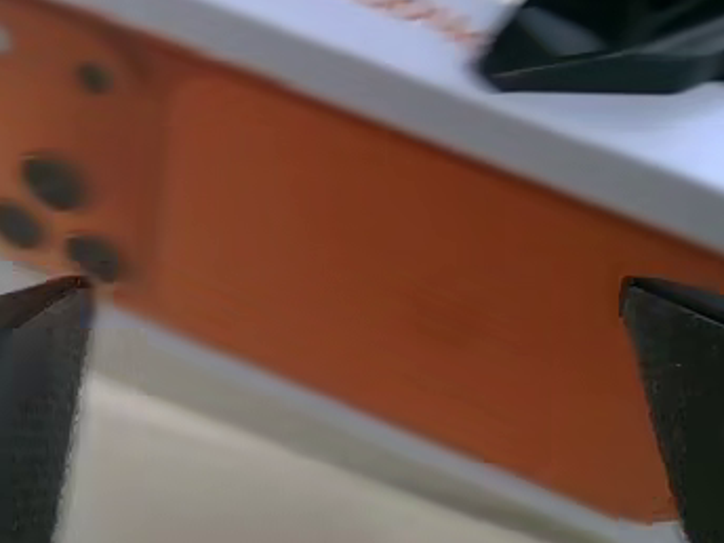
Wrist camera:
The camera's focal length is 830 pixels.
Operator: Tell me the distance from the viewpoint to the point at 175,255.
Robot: The depth of the point at 175,255 is 161 mm.
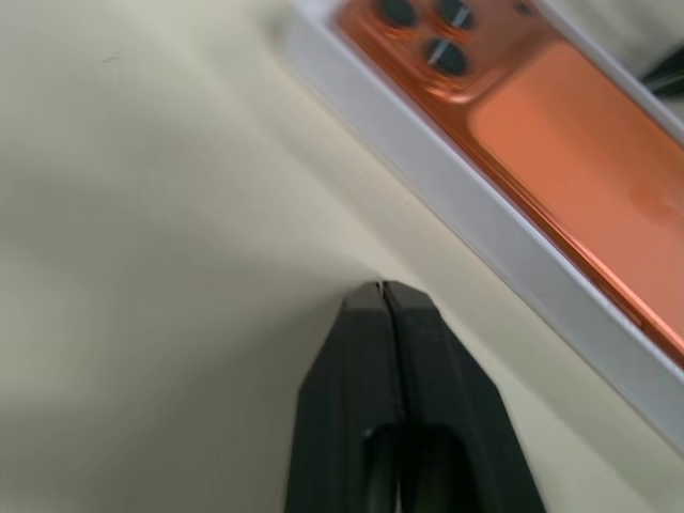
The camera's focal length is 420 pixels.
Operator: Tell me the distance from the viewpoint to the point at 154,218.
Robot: The depth of the point at 154,218 is 93 mm.
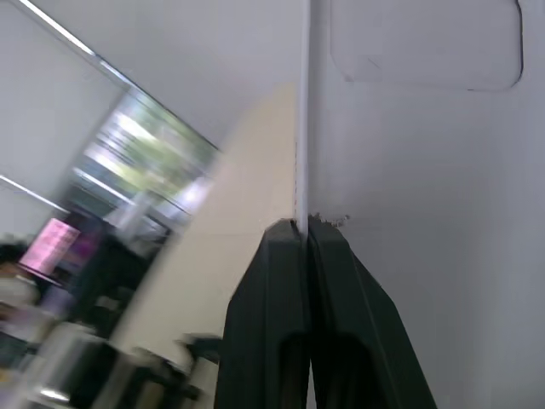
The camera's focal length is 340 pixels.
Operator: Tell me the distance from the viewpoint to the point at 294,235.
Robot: The depth of the point at 294,235 is 79 mm.
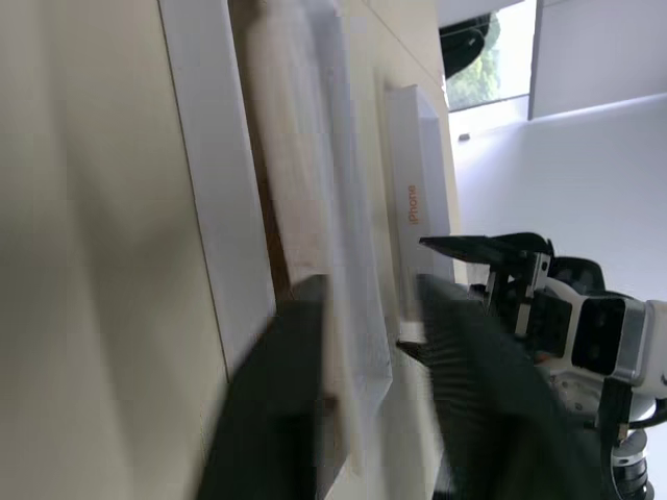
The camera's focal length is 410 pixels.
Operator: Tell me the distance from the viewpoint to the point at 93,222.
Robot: The depth of the point at 93,222 is 95 mm.
